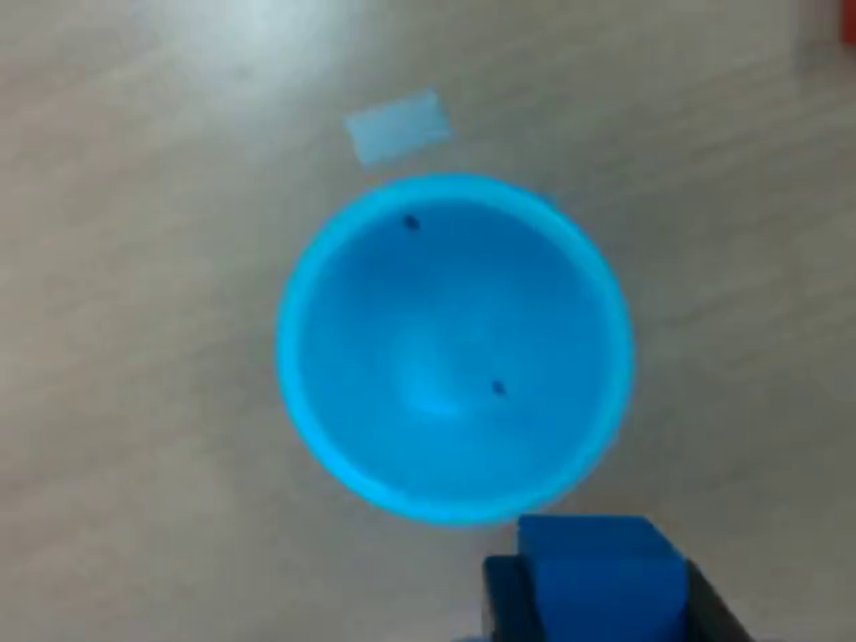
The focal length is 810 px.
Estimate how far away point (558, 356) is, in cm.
27.4
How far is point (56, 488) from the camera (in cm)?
32.9
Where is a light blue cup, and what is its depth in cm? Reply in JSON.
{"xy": [456, 344], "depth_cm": 29.8}
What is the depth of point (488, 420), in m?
0.287
